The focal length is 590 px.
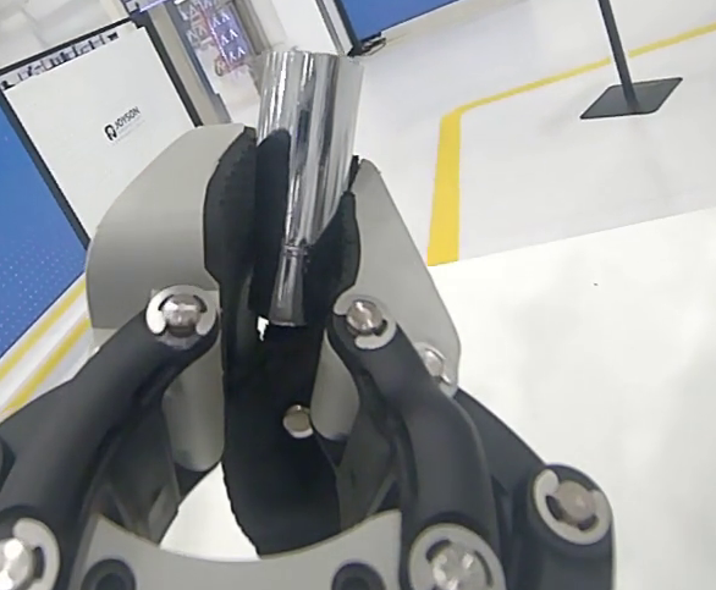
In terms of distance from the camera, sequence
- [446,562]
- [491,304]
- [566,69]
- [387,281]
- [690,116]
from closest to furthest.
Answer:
[446,562] → [387,281] → [491,304] → [690,116] → [566,69]

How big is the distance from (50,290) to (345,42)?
3.73 m

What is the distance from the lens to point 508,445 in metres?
0.09

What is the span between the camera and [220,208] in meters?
0.09

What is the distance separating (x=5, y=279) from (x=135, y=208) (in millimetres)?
2648

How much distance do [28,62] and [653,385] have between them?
9.925 feet

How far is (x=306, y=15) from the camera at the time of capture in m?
4.67

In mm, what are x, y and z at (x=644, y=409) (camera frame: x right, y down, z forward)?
(194, 76, 461)

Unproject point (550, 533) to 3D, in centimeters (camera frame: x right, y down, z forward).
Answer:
(2.2, 2.7, 7.9)

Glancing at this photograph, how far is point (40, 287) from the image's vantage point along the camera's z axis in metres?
2.49

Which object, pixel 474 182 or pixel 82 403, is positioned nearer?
pixel 82 403

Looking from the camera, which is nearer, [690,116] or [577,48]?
[690,116]

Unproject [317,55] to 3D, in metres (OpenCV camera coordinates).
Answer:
(-0.007, -0.043, 0.101)

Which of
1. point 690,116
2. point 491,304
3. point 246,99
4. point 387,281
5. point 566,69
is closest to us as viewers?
point 387,281

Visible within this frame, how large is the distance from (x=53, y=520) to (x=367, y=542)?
1.35 inches

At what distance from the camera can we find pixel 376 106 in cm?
367.3

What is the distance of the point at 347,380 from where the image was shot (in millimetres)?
92

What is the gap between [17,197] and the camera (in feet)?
7.81

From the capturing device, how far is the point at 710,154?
6.218 ft

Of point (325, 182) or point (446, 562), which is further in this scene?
point (325, 182)

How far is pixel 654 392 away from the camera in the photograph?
469 mm

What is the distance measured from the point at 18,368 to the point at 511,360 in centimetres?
238.5

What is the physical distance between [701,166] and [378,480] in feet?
6.82
